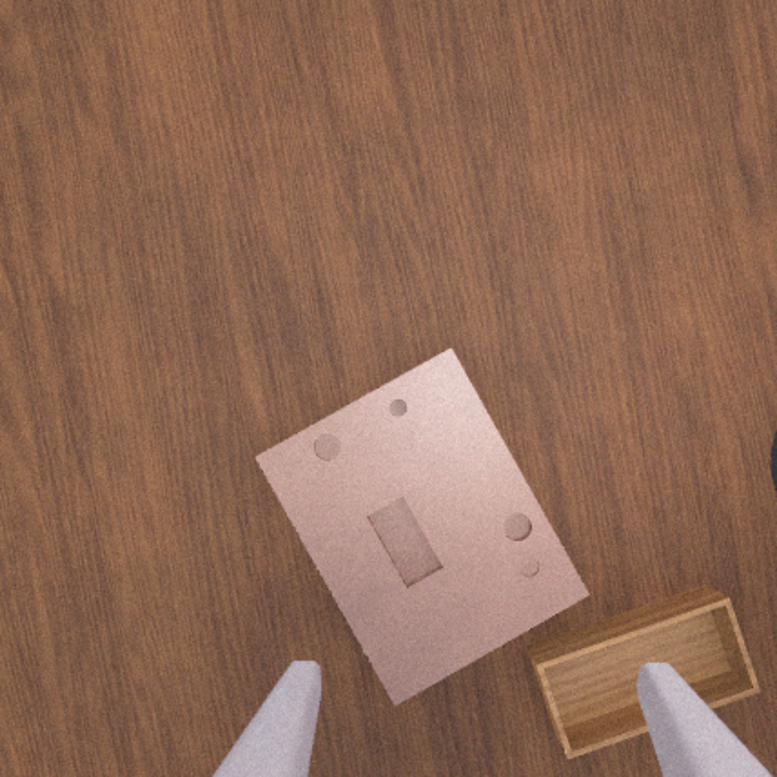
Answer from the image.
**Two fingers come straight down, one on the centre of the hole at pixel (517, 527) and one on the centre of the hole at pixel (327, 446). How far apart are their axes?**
10.7 cm

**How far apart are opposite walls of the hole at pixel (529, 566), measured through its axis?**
1.0 cm

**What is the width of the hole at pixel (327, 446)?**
1.4 cm

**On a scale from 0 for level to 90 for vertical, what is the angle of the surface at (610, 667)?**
0 deg

